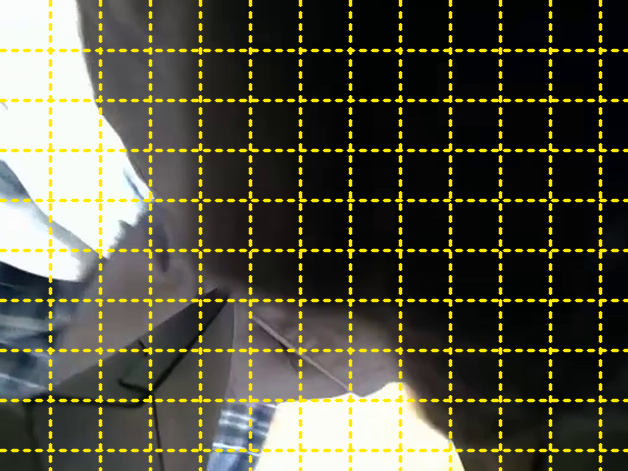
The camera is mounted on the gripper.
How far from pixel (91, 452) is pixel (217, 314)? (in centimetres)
4.4 cm

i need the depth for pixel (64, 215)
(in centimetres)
16.1 cm

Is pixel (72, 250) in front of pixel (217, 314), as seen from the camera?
no

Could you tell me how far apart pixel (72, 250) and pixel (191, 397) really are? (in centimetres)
13.5 cm

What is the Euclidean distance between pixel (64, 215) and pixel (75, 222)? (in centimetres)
0.5 cm

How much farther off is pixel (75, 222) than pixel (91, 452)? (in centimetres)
12.5 cm

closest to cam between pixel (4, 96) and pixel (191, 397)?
pixel (191, 397)

